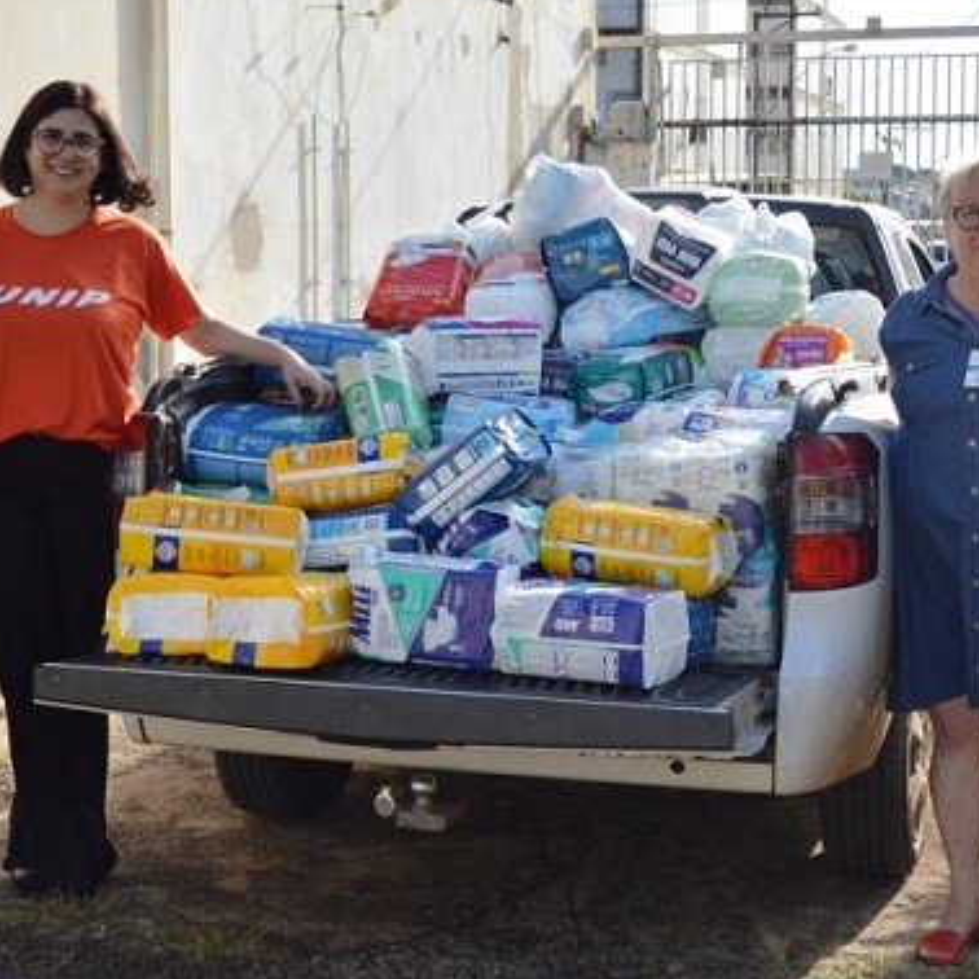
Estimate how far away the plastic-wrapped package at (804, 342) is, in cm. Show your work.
Opposite edges: (761, 348), (850, 348)
Real size ≈ 23.7 cm
Size in pixels = 850 - 761 = 89 px
Focal length ≈ 1930 px
Distance from the camera = focal length · real size / size in pixels = 1930 · 23.7 / 89 = 513.9 cm
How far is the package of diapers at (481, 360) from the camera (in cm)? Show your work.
Opposite edges: (402, 344), (544, 344)
Real size ≈ 36.9 cm
Size in pixels = 544 - 402 = 142 px
Distance from the camera = focal length · real size / size in pixels = 1930 · 36.9 / 142 = 501.5 cm
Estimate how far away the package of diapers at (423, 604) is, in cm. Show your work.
Opposite edges: (354, 560), (519, 575)
Real size ≈ 35.7 cm
Size in pixels = √((519 - 354)² + (575 - 560)²) = 166 px
Distance from the camera = focal length · real size / size in pixels = 1930 · 35.7 / 166 = 415.1 cm
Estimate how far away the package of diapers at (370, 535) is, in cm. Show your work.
Opposite edges: (303, 555), (421, 541)
Real size ≈ 27.1 cm
Size in pixels = √((421 - 303)² + (555 - 541)²) = 119 px
Distance from the camera = focal length · real size / size in pixels = 1930 · 27.1 / 119 = 439.5 cm
